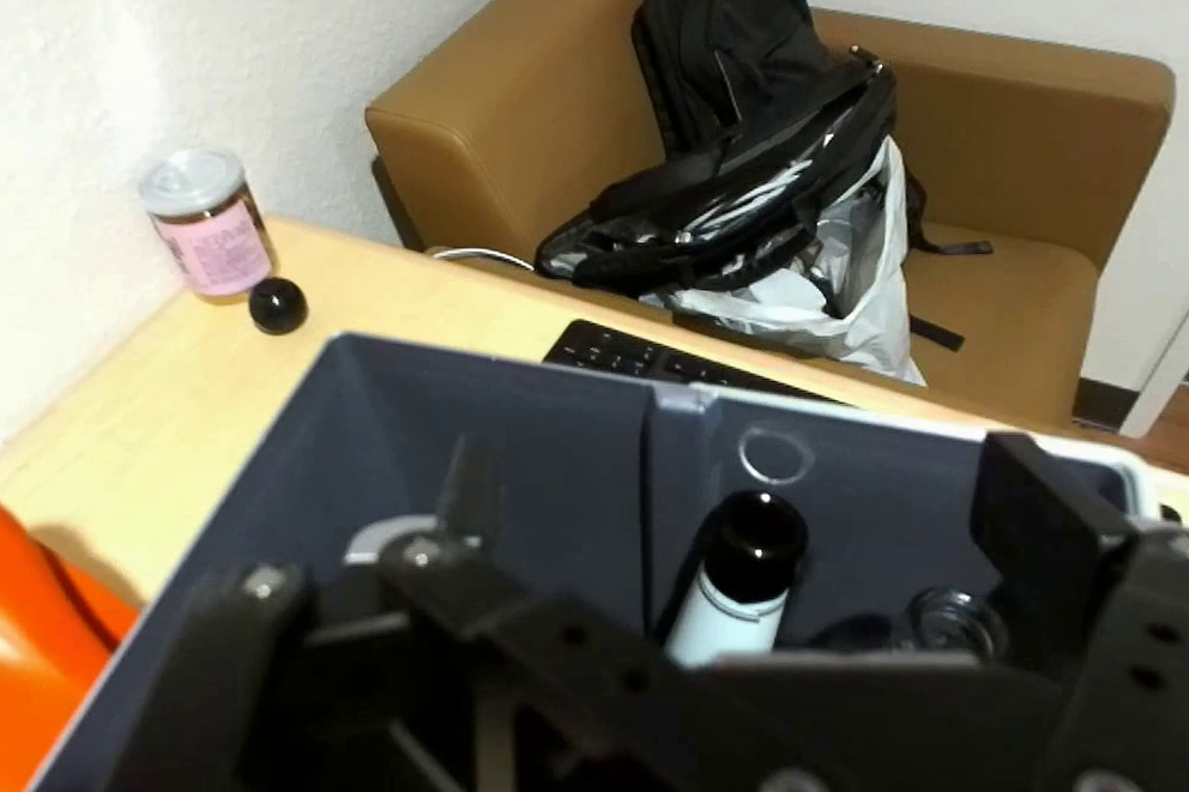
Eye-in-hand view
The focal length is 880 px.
Could you tell me the width of the jar?
Answer:
81 millimetres
In three-dimensional space, how far apart are the black ball at pixel column 276, row 307 and the backpack at pixel column 738, row 36?
Answer:
Around 607 millimetres.
What's the range from the camera to the black-topped container?
Answer:
That's 230 millimetres.
When you look at this photo, can you tell me which of the two, the backpack or the table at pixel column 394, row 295, is positioned farther away from the camera that took it?
Answer:
Probably the backpack.
Looking at this picture, how long is the jar?
Answer:
I'd say 130 millimetres.
Give me the direct distance from the dark grey bin at pixel column 515, row 421 to the table.
Answer:
559 millimetres
